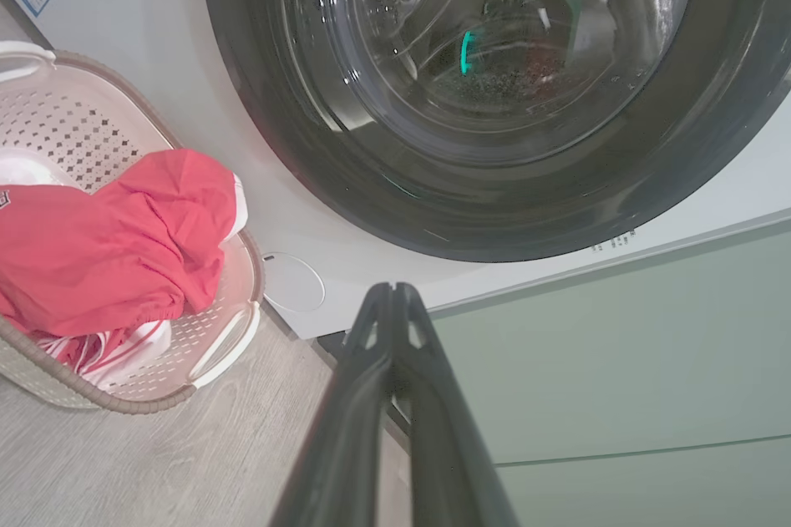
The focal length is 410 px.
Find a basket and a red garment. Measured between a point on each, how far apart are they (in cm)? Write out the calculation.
Basket: at (54, 108), depth ≈ 39.8 cm
Red garment: at (88, 264), depth ≈ 36.2 cm
Offset in the image plane ≈ 17.2 cm
Depth offset = 39.8 − 36.2 = 3.6 cm
Total distance = √(offset in the image plane² + depth offset²) = √(17.2² + 3.6²) = 17.6 cm
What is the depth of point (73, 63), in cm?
36.7
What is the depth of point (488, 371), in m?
0.67
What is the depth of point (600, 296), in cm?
53.8
